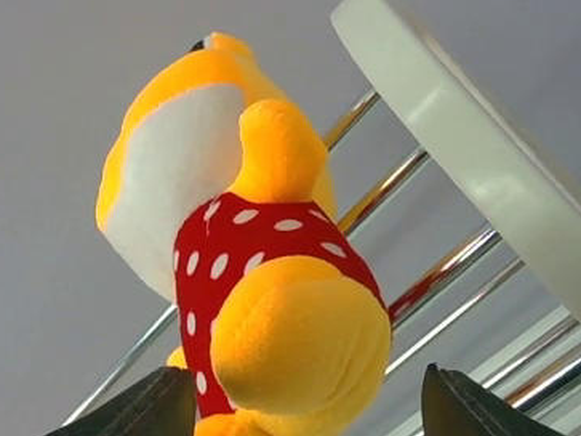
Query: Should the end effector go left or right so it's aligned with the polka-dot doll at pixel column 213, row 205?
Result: Looks like left.
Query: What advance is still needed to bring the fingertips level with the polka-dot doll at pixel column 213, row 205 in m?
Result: Still 0.078 m.
